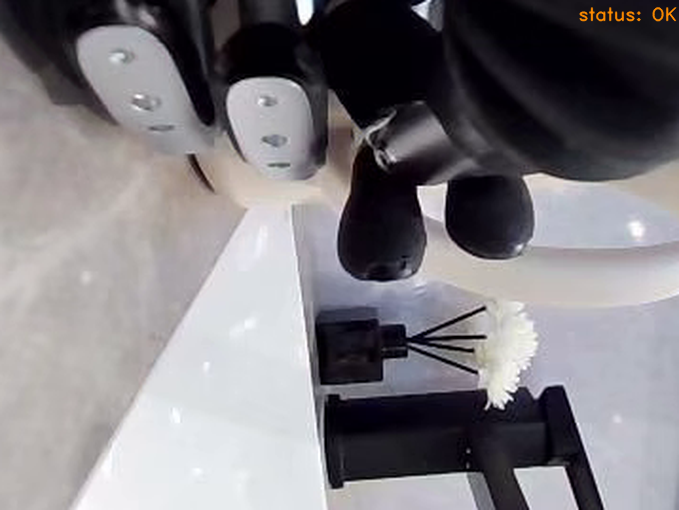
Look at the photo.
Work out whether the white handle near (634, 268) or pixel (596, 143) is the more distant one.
The white handle near (634, 268).
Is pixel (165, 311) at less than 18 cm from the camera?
Yes.
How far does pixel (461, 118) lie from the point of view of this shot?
About 7.4 cm.
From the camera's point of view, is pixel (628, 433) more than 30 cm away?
Yes.
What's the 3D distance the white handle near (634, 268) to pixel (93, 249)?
About 11.0 cm.
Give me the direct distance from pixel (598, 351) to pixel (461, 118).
About 38.6 cm.
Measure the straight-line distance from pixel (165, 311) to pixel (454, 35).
About 10.3 cm.
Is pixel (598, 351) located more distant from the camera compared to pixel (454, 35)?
Yes.
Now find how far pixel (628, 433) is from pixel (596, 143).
About 45.0 cm.
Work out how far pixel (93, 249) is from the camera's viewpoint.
About 9.7 cm.
